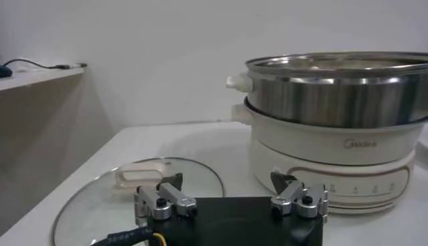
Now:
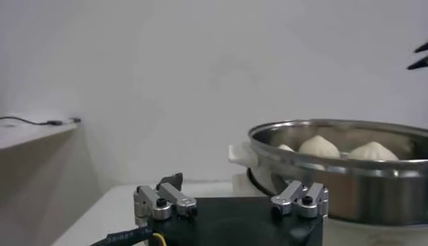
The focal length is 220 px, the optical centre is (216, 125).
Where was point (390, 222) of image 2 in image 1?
[365, 126]
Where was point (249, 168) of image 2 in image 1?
[246, 97]
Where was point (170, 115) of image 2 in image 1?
[173, 58]
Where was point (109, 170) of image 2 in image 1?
[118, 113]
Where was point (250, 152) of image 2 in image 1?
[247, 79]
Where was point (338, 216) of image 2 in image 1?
[319, 124]
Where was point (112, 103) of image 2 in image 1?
[114, 47]
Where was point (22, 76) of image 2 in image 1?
[22, 20]
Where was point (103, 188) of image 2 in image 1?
[114, 129]
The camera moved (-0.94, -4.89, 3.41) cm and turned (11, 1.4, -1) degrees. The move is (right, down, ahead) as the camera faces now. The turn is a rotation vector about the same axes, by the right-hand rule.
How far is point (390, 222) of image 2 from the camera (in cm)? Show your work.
Same point in image 1: (365, 126)
Lens distortion: small
Corrected for the turn = (365, 126) rotated by (-11, -1.4, 1) degrees = (360, 171)
Shift in y = 171 − 222 = -51 px
Pixels from centre = 171 − 125 = 46 px
Depth = (focal length × move down − pixels from centre × move ahead) ÷ shift = (220 × (-4.89) − 46 × 3.41) ÷ (-51) = (-1075.8 − 156.86) ÷ (-51) = -1232.66 ÷ (-51) = 24.2 cm
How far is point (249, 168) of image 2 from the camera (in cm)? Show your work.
Same point in image 1: (246, 97)
Lens distortion: small
Corrected for the turn = (246, 97) rotated by (-11, -1.4, 1) degrees = (240, 140)
Shift in y = 140 − 168 = -28 px
Pixels from centre = 140 − 125 = 15 px
Depth = (focal length × move down − pixels from centre × move ahead) ÷ shift = (220 × (-4.89) − 15 × 3.41) ÷ (-28) = (-1075.8 − 51.15) ÷ (-28) = -1126.95 ÷ (-28) = 40.2 cm
